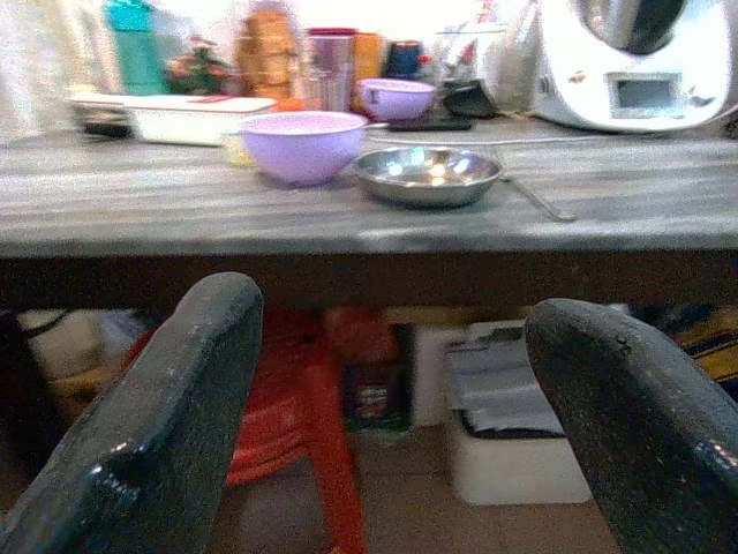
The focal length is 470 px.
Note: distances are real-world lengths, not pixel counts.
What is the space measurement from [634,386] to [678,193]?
0.527 meters

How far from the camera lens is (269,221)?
1.387 feet

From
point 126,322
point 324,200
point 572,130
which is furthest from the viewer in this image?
point 126,322

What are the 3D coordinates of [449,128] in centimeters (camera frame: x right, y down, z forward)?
(13.2, -25.5, 80.6)

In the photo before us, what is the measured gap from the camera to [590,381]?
3.15 inches

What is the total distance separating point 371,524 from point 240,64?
3.063 ft

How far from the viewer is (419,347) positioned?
1.013 m

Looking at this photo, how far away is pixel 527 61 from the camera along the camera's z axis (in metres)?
0.952

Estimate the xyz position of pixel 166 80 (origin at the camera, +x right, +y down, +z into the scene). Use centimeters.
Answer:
(-37.1, -35.3, 83.7)

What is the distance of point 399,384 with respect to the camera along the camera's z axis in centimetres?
110.3

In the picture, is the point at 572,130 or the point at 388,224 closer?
the point at 388,224

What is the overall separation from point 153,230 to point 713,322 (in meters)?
0.955

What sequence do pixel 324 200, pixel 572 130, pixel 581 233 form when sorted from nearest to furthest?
pixel 581 233 < pixel 324 200 < pixel 572 130

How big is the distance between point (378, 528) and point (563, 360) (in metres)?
0.960

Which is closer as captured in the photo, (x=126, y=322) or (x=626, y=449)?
(x=626, y=449)

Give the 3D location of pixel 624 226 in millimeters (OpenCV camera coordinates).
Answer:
(224, -44, 413)

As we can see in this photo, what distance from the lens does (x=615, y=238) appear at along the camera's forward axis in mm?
403

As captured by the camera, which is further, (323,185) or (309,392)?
(309,392)

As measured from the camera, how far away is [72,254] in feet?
1.293

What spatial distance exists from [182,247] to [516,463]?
2.521ft

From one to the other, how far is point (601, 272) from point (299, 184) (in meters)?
0.317

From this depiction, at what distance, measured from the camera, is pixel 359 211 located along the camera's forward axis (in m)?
0.445

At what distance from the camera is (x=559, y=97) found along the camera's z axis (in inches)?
30.33
